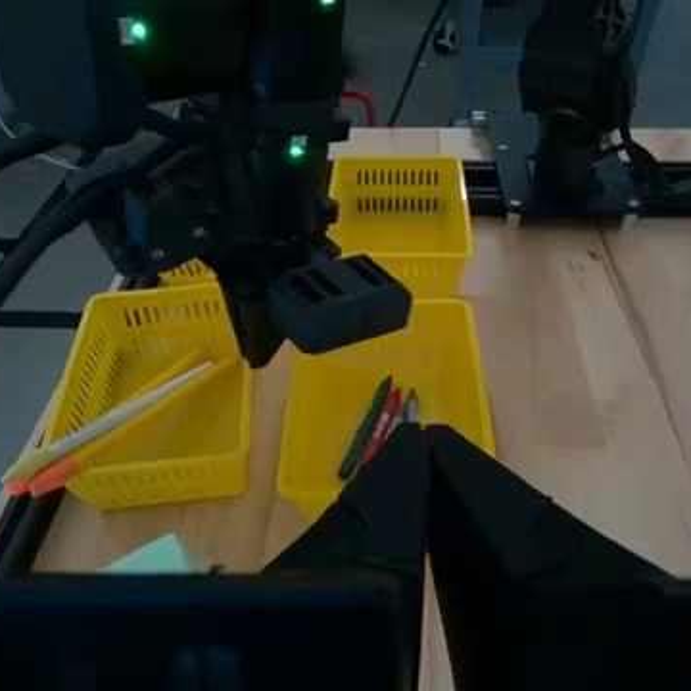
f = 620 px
side shift to align with the teal pen @ (x=386, y=382) = 0.4 cm to the left
end effector to the yellow bin @ (x=425, y=354) axial = 31.2 cm
forward reach from the gripper tips to the teal pen @ (x=386, y=382) = 30.0 cm
